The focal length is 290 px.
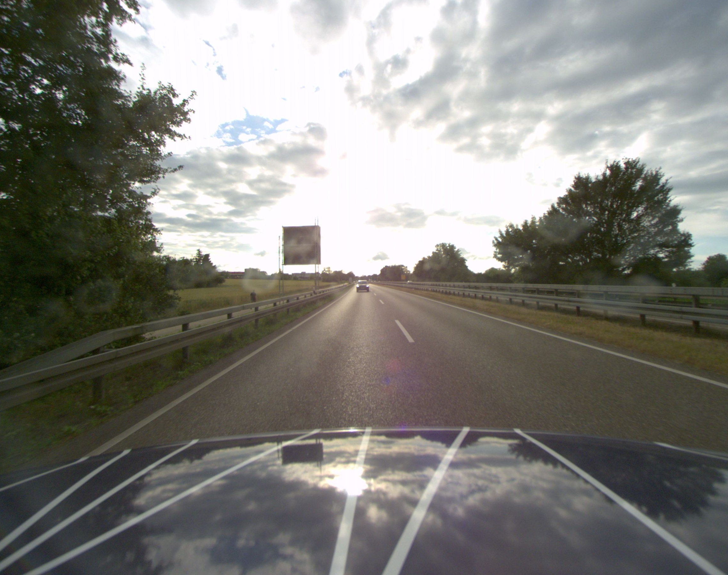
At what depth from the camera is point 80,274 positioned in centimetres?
529

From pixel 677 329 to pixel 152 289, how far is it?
48.7ft

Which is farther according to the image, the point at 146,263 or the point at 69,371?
the point at 146,263

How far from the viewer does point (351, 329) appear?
9811 mm

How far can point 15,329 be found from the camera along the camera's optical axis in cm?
473

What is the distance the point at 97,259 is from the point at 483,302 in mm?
18083

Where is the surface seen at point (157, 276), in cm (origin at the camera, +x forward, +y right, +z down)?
(870, -613, -33)

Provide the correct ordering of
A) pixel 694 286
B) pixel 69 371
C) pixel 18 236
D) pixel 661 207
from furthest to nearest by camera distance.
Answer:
1. pixel 694 286
2. pixel 661 207
3. pixel 18 236
4. pixel 69 371

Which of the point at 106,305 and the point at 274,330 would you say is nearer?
the point at 106,305

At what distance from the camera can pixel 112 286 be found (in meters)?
6.75

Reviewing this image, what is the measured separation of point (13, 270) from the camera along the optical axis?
16.5 feet

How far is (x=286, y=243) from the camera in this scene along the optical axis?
2762 cm

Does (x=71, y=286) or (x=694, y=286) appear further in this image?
(x=694, y=286)

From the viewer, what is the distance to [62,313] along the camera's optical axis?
5.61 metres

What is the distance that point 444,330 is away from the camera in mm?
8987

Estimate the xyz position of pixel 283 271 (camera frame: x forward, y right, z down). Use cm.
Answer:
(2712, -751, -153)

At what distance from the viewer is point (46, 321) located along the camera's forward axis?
537 centimetres

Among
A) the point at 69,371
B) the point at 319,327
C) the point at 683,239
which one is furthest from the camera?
the point at 683,239

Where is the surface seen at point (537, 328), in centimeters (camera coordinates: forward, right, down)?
(870, 526, 125)

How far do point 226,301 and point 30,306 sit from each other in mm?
23675

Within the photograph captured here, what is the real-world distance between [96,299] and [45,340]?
1050 millimetres

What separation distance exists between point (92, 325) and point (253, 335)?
4057 mm

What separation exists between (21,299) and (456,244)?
69.5 meters
